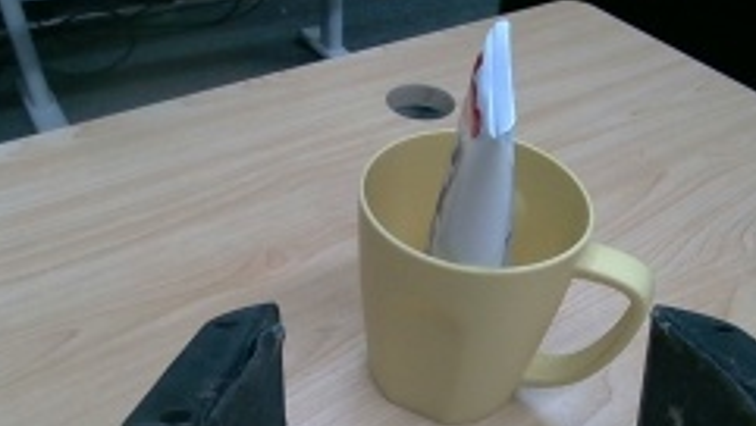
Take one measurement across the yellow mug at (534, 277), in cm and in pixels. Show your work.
Physical size ≈ 10.6 cm
Edge pixels: (362, 277), (650, 277)
Size in the image = 650 - 362 = 288 px
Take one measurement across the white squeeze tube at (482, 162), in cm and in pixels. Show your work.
Physical size ≈ 7.5 cm
Edge pixels: (466, 261), (506, 23)
Size in the image = sqrt((506 - 466)^2 + (261 - 23)^2) = 241 px
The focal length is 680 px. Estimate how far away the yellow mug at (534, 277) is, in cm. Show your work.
Depth = focal length * physical size / size in the image = 680 * 10.6 / 288 = 25.0 cm
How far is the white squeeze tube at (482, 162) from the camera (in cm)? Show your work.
Depth = focal length * physical size / size in the image = 680 * 7.5 / 241 = 21.2 cm
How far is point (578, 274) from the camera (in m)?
0.246
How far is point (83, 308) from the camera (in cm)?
33.2
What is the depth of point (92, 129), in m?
0.434
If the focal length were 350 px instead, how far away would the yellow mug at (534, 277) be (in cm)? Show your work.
Depth = focal length * physical size / size in the image = 350 * 10.6 / 288 = 12.9 cm
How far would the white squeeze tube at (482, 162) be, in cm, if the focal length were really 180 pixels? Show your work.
Depth = focal length * physical size / size in the image = 180 * 7.5 / 241 = 5.6 cm
